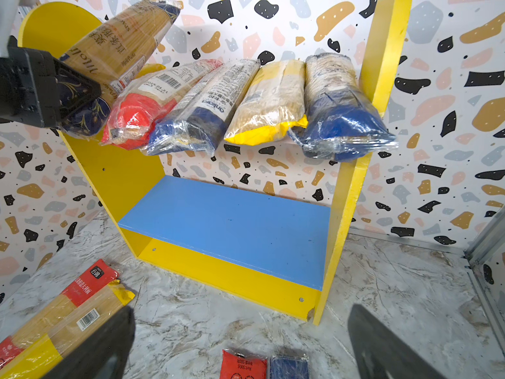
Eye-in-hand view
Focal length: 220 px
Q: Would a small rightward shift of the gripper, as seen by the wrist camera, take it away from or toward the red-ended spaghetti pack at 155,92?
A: away from
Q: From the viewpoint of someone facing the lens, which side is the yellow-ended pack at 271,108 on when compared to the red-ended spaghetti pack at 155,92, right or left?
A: left
